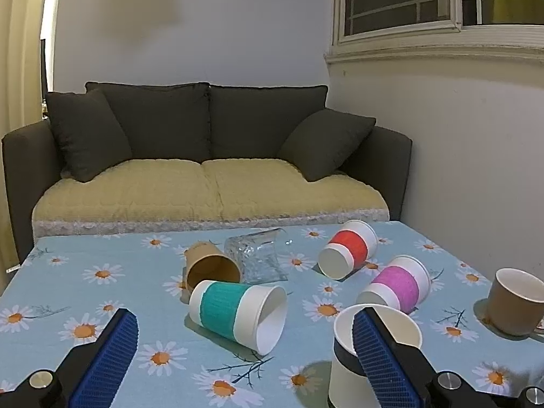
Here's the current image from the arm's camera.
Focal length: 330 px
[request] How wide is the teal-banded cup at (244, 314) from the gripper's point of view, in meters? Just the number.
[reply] 0.059
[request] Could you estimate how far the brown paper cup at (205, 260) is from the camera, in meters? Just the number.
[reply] 0.416
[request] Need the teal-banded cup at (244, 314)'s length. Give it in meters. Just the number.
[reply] 0.108
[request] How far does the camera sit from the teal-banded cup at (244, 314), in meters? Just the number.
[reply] 0.318
